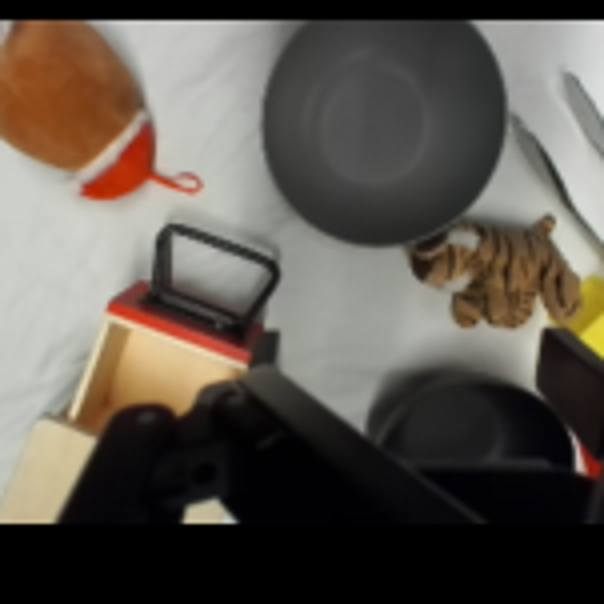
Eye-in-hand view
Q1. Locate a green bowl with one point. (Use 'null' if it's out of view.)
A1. null

Q2. What's the distance from my viewpoint to the point at x=38, y=482 (inches)? Leave out the unit.
A2. 16.0

Q3. Find a black bowl and give the pixel. (Use 'null' if it's out of view.)
A3. x=466, y=418

Q4. Find a round grey bowl. Give the pixel, then the depth in inches. (Use 'null' if it's out of view.)
A4. x=386, y=126, 15.7 inches

Q5. Give the pixel coordinates of a soft striped plush toy. (Use 'null' if it's out of view.)
A5. x=506, y=274

